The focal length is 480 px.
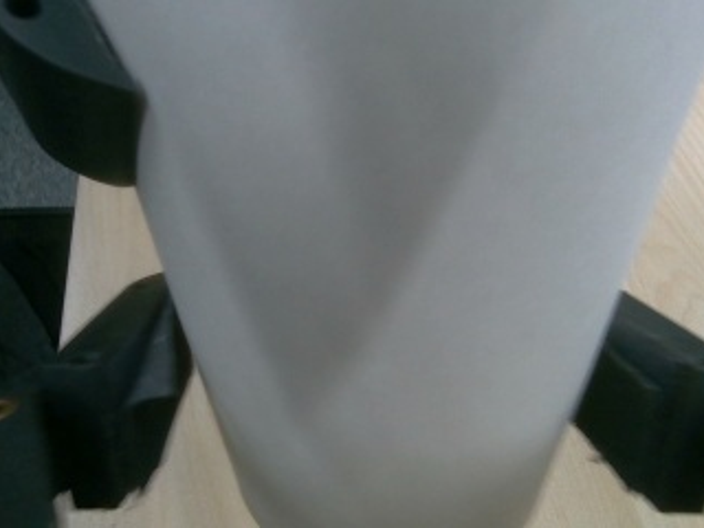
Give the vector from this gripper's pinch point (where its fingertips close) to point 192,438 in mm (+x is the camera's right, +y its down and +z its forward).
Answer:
(-53, 50, 39)

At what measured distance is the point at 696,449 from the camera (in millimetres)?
69

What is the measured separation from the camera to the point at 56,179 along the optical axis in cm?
88.2

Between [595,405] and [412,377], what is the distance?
3.8 cm

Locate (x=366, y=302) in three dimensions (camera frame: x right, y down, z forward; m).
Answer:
(0.002, 0.005, 0.059)

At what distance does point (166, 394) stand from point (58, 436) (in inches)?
0.58

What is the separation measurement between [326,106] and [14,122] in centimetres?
115.0

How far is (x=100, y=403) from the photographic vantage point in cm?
6.1

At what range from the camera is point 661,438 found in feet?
0.233

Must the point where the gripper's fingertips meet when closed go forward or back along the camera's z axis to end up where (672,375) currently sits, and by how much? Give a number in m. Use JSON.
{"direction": "back", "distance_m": 0.044}

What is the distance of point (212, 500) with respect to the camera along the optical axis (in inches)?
5.69

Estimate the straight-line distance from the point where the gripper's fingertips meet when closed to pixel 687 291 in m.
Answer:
0.181

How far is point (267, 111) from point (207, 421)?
134 mm

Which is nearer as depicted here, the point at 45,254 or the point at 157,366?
the point at 157,366

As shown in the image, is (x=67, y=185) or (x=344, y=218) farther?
(x=67, y=185)

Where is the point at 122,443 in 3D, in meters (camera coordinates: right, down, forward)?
(-0.032, 0.025, 0.064)

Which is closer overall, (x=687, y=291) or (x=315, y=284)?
(x=315, y=284)

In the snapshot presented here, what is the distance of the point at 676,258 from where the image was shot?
228mm

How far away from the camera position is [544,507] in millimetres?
163

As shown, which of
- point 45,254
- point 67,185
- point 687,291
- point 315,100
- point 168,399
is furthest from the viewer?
point 67,185

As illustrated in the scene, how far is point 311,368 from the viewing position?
6.4cm

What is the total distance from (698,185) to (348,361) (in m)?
0.267

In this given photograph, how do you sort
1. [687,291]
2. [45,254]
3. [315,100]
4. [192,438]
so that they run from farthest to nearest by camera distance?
[45,254] → [687,291] → [192,438] → [315,100]

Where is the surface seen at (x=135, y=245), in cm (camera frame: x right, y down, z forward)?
(-8.4, -0.7, 18.0)

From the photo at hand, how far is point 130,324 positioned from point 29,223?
1.164ft

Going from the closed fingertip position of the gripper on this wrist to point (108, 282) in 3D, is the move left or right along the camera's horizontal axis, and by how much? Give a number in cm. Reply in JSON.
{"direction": "left", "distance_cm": 9.1}

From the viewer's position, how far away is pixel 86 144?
5.1 cm
